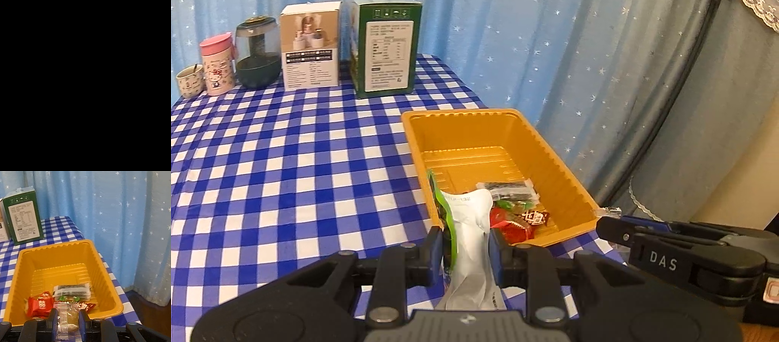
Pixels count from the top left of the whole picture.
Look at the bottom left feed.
(1) Find the depth of the red packet located at column 41, row 305. [cm] Just the number.
Solution: 30.8
(2) What's the extra depth of the spot at column 24, row 210 beyond the spot at column 65, row 252 (cm)? Just the number.
Solution: 8.4
(3) Distance from camera: which is greater, the spot at column 10, row 312 or the dark packet located at column 72, row 290?
Solution: dark packet located at column 72, row 290
(4) Next, the distance between the red packet located at column 41, row 305 and the dark packet located at column 72, row 290. [cm] Just the number.
Solution: 8.0
(5) What distance separates the spot at column 165, row 176 from the camera (cm)? Just the number.
Solution: 72.8
(6) Say which is more distant from the camera: the spot at column 24, row 186 or the spot at column 72, row 209.
Solution: spot at column 72, row 209
(7) For this image, determine the depth of the spot at column 107, row 250. [cm] Just the number.
Solution: 104.7
(8) Kindly provide the distance between the spot at column 65, row 252 and the spot at column 24, row 210. [cm] Just the number.
Solution: 24.7
